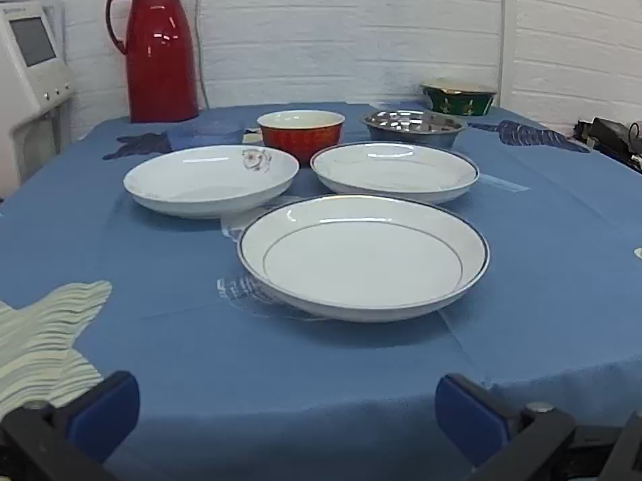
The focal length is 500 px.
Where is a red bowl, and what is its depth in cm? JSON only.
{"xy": [301, 133], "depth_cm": 56.9}
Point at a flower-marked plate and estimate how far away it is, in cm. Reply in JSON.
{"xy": [210, 180], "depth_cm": 55.0}
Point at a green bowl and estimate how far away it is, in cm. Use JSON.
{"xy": [458, 94], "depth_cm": 90.2}
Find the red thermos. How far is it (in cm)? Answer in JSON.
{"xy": [159, 49], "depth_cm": 85.5}
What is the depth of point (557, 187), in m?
0.545
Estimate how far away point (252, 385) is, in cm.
26.5
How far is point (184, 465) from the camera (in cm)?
24.4
